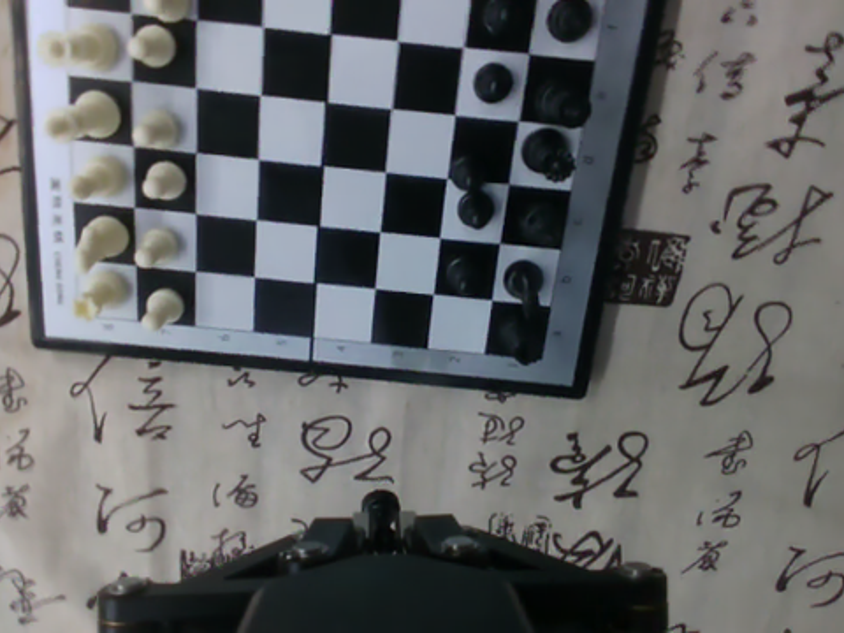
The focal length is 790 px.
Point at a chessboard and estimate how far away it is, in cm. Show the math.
Location: (327, 169)
Edge pixels: (25, 198), (623, 198)
Apparent size = 623 − 25 = 598 px
Actual size ≈ 22.0 cm
Depth = focal length × actual size / apparent size = 790 × 22.0 / 598 = 29.1 cm
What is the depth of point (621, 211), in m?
0.289
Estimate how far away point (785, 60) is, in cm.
28.2
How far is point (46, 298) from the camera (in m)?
0.306
